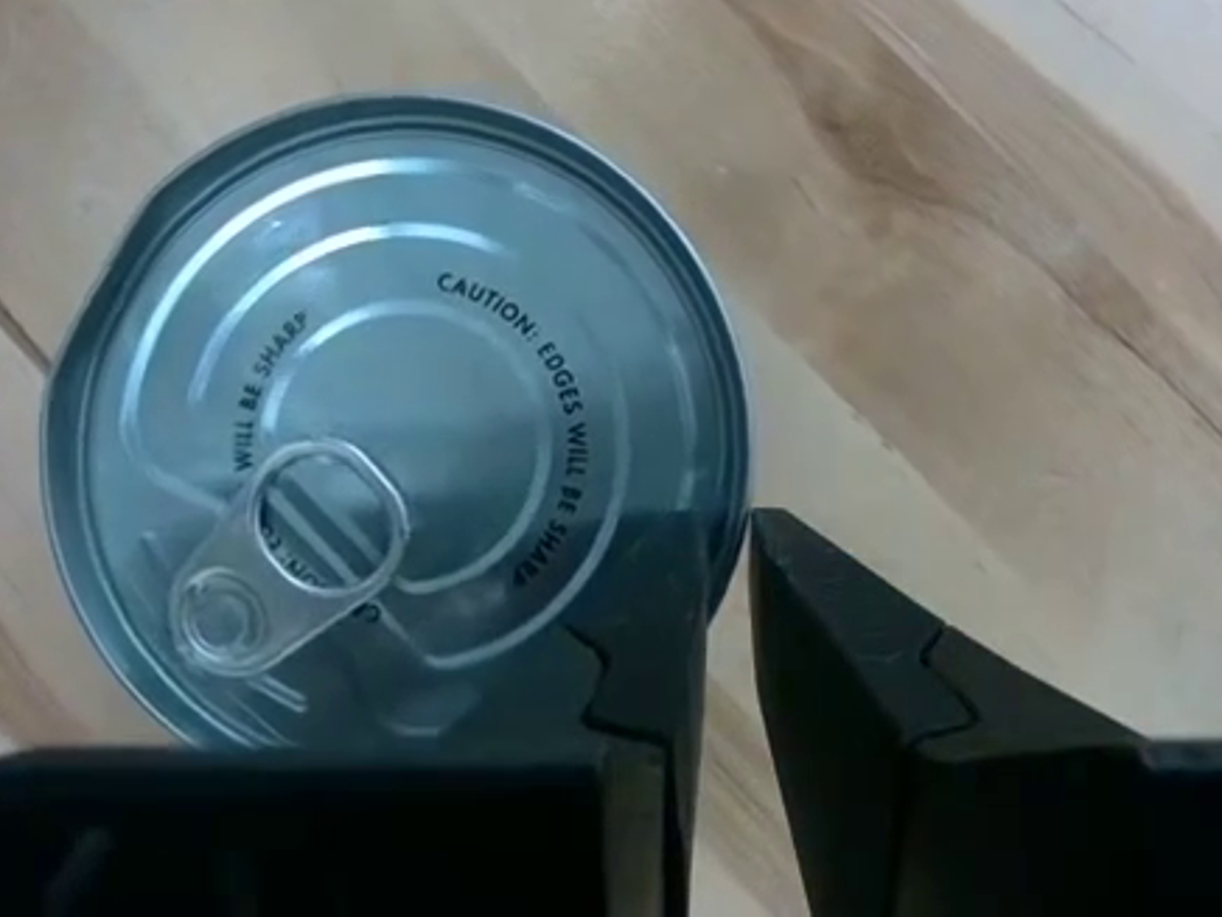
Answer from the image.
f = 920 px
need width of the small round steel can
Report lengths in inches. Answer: 3.9in
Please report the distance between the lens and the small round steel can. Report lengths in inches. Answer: 5.0in
